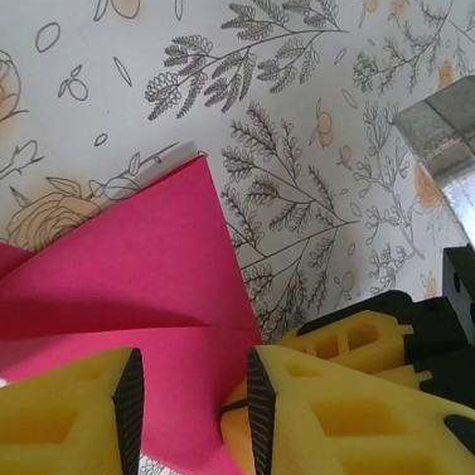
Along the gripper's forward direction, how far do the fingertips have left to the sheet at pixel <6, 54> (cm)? Projected onto the approach axis, the distance from the fingertips to the sheet at pixel <6, 54> comes to 4.0 cm.
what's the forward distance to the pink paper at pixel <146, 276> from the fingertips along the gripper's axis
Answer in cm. In the pointing direction, the distance still to close between the jaws and the pink paper at pixel <146, 276> is 4.2 cm.
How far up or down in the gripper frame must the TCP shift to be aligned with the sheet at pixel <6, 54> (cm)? In the gripper frame, the sheet at pixel <6, 54>'s up/down displacement from the approach line is 5.1 cm up.
